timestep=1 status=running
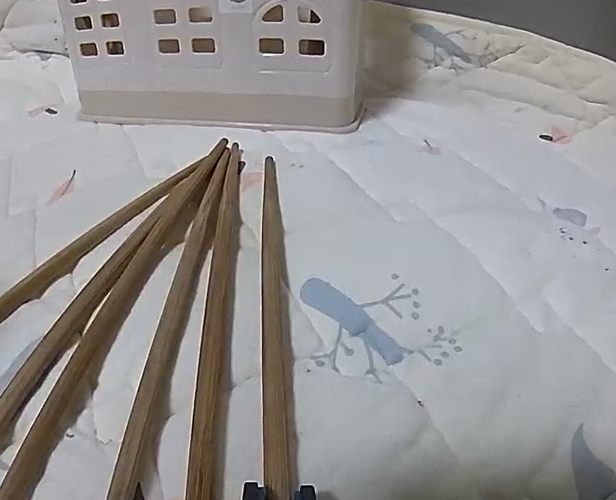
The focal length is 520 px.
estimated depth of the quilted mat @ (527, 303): 18.8 cm
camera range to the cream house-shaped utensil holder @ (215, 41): 28.0 cm
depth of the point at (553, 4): 31.8 cm
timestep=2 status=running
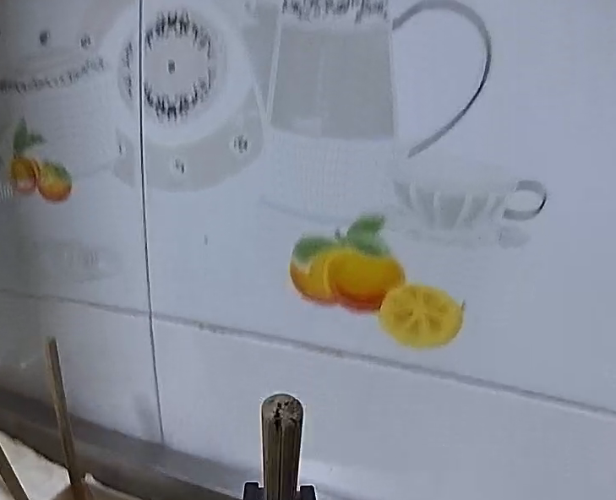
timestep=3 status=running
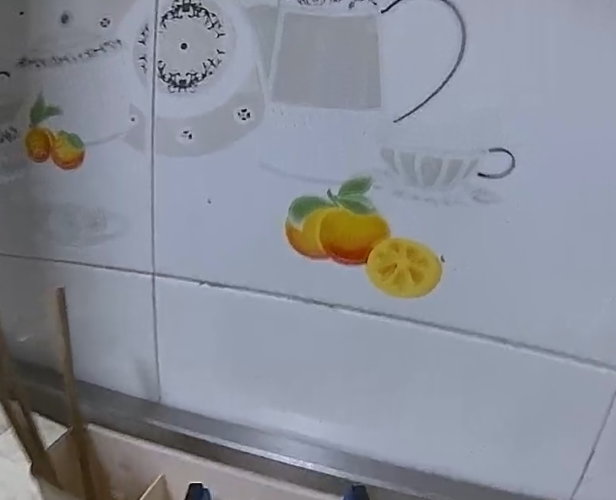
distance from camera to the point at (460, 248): 29.8 cm
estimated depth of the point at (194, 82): 32.1 cm
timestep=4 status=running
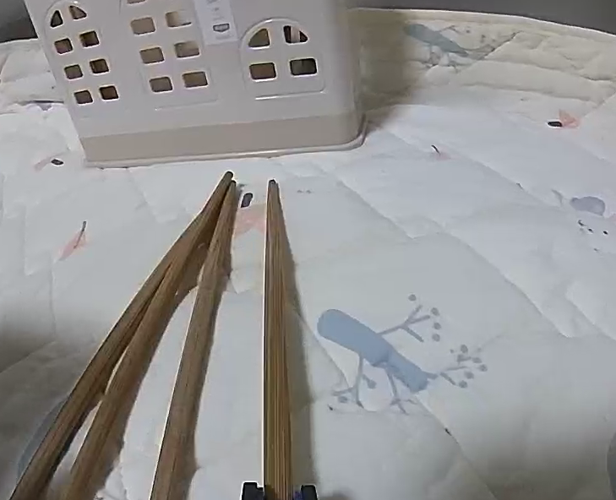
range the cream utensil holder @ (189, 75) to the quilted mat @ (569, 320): 23.0 cm
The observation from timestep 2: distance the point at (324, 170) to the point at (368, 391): 13.1 cm
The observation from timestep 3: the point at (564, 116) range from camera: 26.1 cm
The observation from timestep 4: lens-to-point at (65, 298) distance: 21.9 cm
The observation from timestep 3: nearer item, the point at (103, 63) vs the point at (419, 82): the point at (419, 82)
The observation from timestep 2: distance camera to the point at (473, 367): 27.4 cm
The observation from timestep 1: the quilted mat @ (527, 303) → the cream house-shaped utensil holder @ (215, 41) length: 21.5 cm
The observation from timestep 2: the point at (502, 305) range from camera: 26.0 cm
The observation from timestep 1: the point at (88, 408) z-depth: 14.1 cm
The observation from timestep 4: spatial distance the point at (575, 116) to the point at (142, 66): 27.4 cm
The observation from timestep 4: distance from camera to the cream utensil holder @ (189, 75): 28.2 cm
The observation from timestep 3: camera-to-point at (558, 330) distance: 28.9 cm
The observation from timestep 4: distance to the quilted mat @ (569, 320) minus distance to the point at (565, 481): 5.1 cm
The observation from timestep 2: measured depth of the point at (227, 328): 32.0 cm
